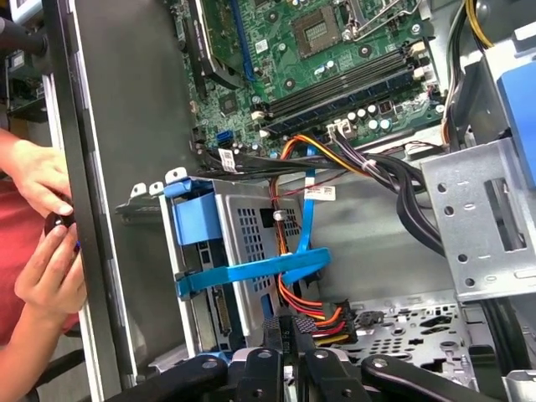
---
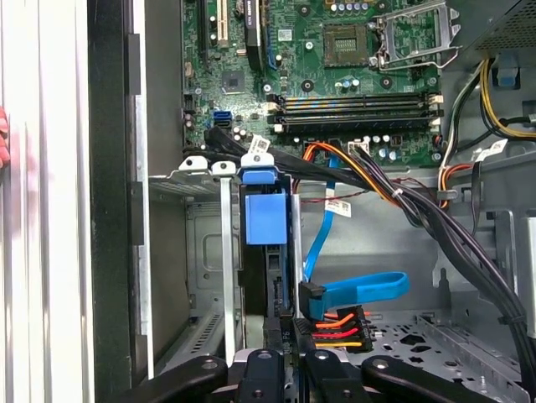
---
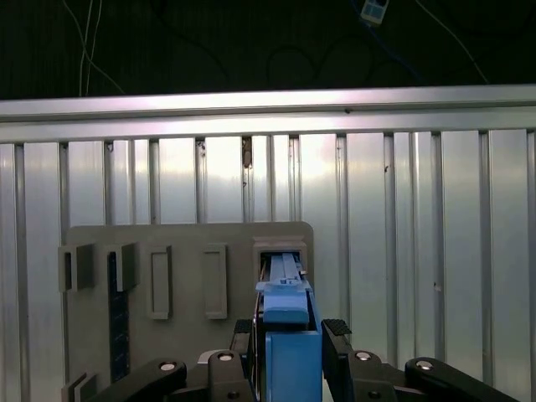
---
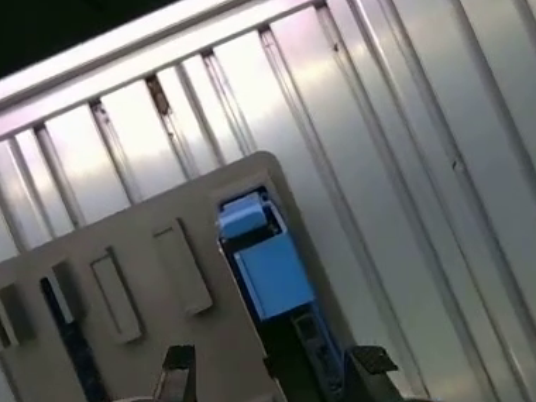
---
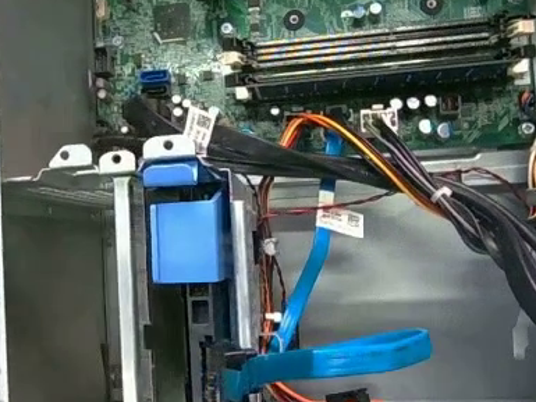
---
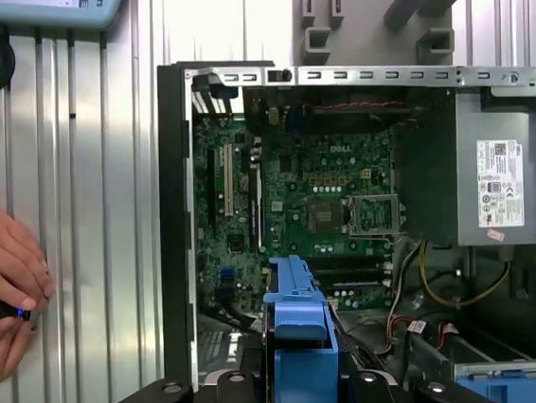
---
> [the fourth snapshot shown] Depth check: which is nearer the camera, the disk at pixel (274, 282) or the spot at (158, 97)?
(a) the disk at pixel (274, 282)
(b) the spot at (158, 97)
a
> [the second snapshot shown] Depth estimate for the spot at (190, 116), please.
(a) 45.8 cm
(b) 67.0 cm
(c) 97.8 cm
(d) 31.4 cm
d
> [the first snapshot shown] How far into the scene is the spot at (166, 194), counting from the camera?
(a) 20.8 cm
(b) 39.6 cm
a
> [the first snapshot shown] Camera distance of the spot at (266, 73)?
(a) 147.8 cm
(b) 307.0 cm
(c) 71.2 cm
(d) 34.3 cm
d
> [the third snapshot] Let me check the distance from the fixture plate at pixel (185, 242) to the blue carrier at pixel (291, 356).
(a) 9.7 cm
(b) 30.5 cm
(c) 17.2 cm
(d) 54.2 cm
c
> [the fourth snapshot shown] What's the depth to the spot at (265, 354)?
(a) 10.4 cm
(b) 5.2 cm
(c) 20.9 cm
c
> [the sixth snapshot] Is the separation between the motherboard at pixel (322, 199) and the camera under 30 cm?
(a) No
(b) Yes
a
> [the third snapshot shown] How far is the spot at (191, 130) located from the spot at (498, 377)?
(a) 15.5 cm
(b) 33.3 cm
b
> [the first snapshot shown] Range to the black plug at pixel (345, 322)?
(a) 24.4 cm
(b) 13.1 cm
a
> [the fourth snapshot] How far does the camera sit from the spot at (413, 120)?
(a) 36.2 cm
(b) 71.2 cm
a
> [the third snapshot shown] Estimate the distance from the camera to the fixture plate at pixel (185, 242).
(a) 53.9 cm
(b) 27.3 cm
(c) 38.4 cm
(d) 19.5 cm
b
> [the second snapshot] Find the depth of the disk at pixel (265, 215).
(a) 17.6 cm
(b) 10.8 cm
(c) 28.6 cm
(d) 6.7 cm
a
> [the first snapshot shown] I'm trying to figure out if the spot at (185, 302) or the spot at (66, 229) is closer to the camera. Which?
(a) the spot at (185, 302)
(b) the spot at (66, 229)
a
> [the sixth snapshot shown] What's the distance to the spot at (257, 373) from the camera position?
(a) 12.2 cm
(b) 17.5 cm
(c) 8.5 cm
a
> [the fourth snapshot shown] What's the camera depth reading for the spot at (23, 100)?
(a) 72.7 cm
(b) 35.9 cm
b
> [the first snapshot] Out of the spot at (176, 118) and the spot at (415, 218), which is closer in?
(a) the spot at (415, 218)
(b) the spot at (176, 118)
a
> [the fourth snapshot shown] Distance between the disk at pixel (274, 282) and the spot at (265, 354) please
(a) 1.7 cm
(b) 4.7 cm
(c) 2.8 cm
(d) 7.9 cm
c
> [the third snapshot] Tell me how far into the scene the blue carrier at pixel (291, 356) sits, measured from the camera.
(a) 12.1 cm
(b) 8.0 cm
a
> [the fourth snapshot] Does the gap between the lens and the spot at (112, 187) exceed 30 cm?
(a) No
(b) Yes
b
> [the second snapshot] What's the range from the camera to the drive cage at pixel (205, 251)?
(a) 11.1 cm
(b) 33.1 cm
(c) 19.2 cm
b
